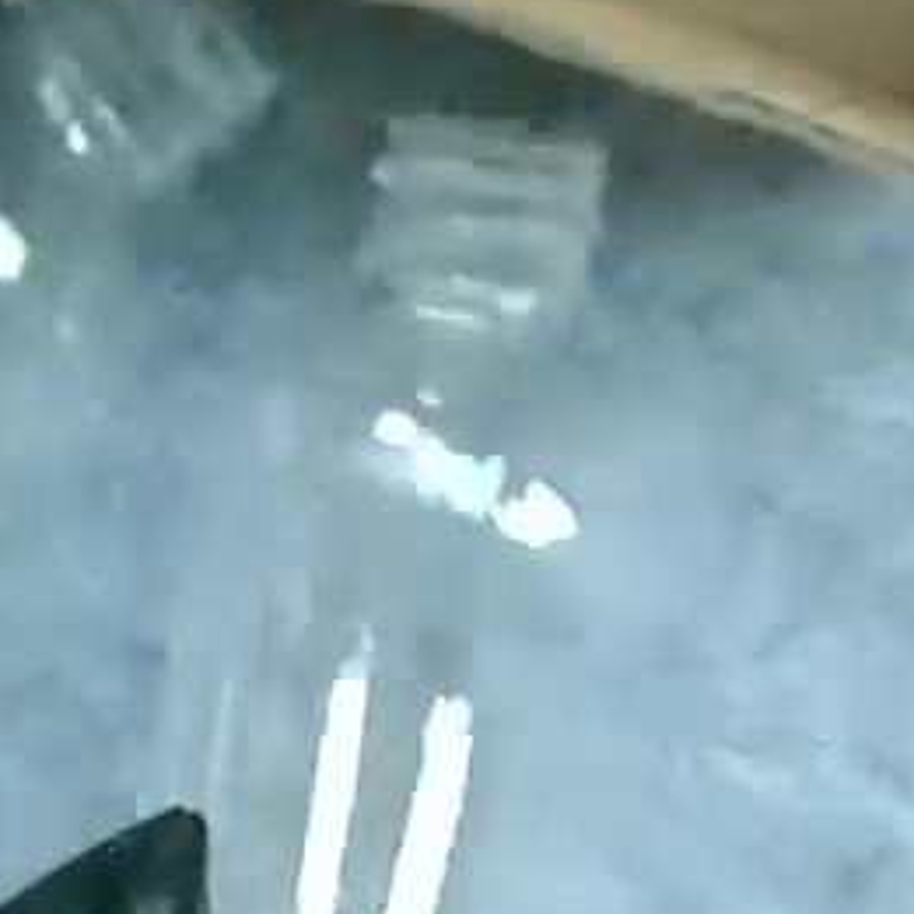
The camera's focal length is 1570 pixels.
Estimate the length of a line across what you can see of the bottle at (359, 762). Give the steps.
Actual span ~ 3.5 cm
Endpoints: (160, 741), (480, 775)
Span in pixels = sqrt((480 - 160)**2 + (775 - 741)**2) = 322 px
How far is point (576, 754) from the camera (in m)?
0.168
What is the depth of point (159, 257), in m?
0.147
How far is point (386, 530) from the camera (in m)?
0.158
